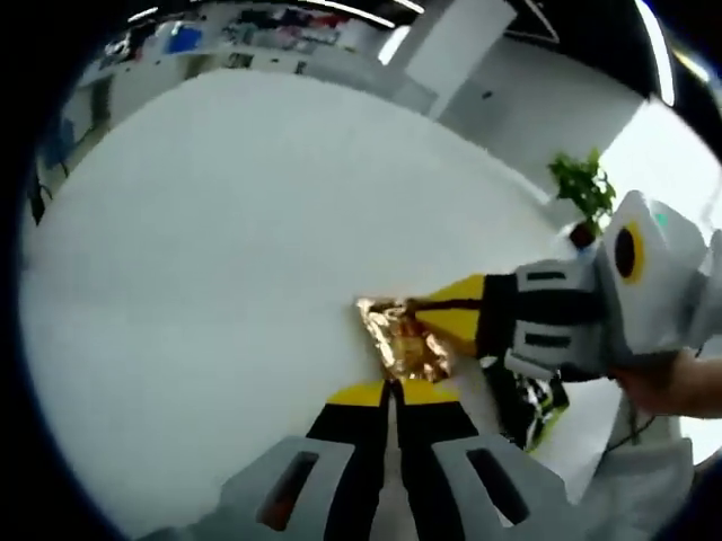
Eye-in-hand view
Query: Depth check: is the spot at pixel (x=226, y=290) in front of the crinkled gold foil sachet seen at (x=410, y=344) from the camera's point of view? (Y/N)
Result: Y
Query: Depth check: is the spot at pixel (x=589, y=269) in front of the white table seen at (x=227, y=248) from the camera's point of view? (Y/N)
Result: Y
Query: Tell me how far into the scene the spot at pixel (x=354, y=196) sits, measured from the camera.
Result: About 22.5 cm
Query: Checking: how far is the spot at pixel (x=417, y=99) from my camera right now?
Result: About 143.5 cm
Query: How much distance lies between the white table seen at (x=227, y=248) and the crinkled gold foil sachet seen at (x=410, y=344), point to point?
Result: About 13.3 cm
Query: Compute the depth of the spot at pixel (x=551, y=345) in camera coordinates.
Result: About 10.1 cm
